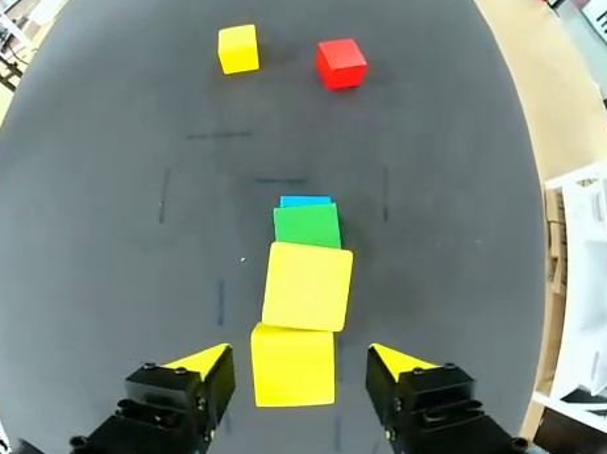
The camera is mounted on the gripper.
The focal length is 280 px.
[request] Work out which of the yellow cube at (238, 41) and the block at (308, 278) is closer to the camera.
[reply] block
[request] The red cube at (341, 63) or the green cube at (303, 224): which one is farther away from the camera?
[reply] red cube
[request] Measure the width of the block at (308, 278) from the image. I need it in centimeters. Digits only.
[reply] 3.0
